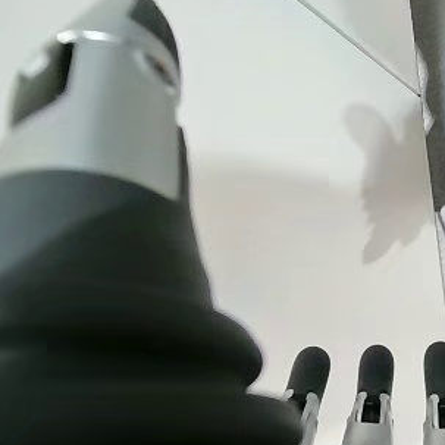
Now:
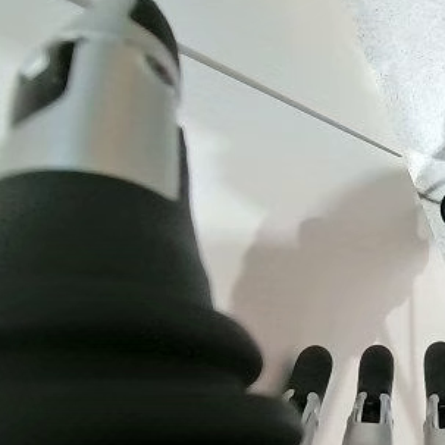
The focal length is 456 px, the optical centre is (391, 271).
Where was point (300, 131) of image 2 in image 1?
[284, 4]
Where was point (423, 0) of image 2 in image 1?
out of view
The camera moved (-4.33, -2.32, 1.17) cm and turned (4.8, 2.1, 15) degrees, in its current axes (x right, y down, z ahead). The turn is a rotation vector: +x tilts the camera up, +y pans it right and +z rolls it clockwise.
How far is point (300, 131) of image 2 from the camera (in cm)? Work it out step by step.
Same point in image 1: (284, 4)
Lens distortion: too large to triangulate
Estimated depth ~ 20.8 cm
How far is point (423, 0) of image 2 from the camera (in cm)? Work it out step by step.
Same point in image 1: out of view, so can't triangulate
Estimated depth ~ 48.3 cm
